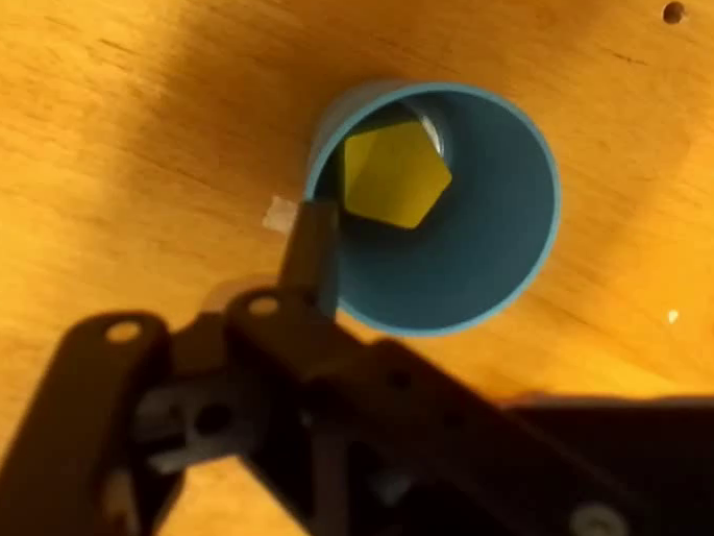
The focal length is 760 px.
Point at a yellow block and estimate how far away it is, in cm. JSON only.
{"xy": [396, 174], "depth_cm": 27.3}
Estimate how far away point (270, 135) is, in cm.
30.2
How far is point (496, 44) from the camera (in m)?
0.31
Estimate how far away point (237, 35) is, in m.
0.29
